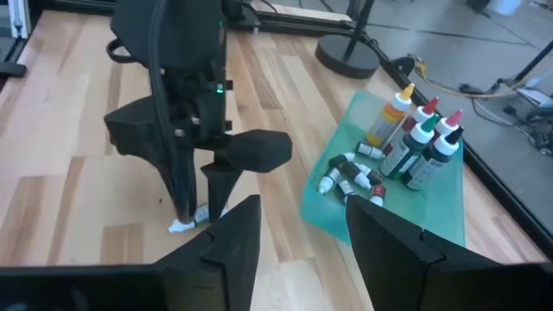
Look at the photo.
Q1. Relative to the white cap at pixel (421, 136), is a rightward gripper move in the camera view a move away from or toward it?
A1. toward

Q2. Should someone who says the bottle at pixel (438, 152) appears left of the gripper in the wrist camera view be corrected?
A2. yes

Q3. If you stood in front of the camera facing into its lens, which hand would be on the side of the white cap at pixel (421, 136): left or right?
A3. left

